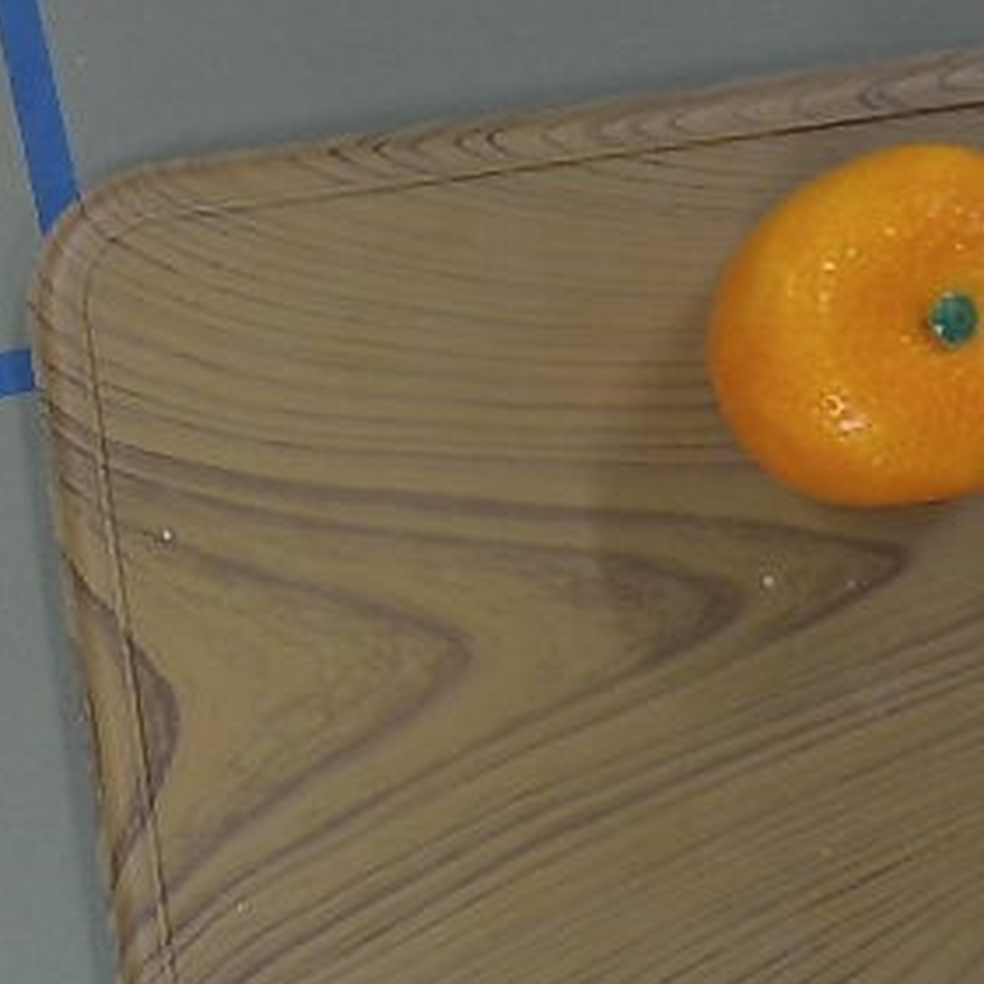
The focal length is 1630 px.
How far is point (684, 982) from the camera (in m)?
0.352
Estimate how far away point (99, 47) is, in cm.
37.0
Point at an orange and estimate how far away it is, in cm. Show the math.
Location: (905, 327)
Edge pixels: (903, 145), (903, 506)
Apparent span = 506 - 145 = 361 px
Actual span ~ 6.9 cm
Depth = focal length * actual span / apparent span = 1630 * 6.9 / 361 = 31.2 cm
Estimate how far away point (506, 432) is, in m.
0.356
